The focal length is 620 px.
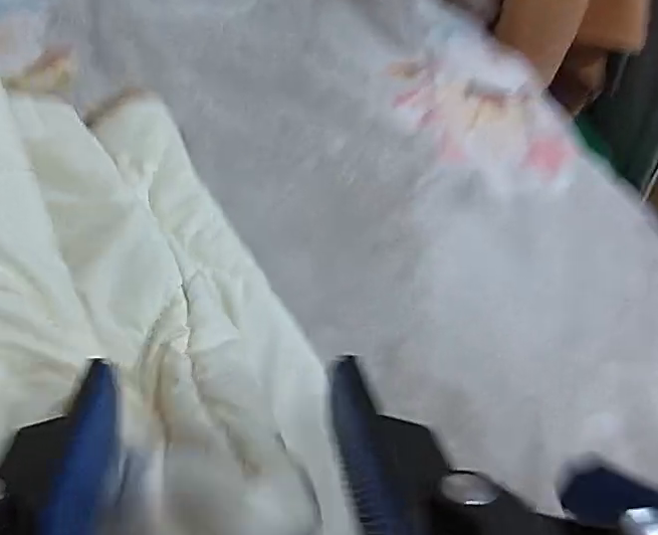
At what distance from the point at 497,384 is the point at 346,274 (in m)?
0.106

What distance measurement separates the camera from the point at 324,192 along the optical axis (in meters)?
0.387

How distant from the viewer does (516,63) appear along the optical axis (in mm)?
623

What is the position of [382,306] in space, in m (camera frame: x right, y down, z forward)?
(0.030, 0.021, 0.343)

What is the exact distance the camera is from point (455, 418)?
30.7cm

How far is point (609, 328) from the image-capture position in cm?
38.8

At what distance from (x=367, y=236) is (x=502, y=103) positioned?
0.869 ft

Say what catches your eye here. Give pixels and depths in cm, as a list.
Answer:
- grey floral blanket (323, 79): 47.2 cm

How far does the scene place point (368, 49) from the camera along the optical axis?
0.530m

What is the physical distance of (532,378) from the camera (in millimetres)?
343

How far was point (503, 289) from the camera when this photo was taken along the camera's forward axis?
1.291 feet

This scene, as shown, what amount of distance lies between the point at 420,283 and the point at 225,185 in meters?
0.128

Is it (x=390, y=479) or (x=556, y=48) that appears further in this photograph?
(x=556, y=48)

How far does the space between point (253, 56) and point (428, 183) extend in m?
0.163

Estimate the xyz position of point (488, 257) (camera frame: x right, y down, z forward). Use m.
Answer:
(0.108, -0.005, 0.411)

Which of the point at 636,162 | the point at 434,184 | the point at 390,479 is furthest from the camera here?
the point at 636,162

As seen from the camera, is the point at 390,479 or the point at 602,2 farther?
the point at 602,2

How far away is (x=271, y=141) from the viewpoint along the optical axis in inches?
15.62
